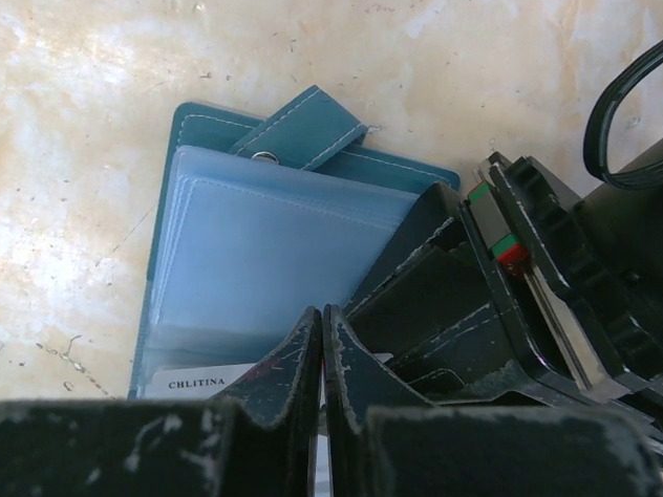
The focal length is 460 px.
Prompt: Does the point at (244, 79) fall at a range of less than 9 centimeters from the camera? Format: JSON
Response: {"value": false}

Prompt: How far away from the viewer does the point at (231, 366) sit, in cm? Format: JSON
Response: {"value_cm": 15.7}

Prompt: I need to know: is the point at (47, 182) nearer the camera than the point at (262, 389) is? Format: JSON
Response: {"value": false}

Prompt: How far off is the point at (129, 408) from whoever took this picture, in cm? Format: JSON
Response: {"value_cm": 3.3}

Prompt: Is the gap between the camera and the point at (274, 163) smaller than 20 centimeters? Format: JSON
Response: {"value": true}

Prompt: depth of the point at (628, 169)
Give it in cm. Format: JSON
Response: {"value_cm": 12.0}

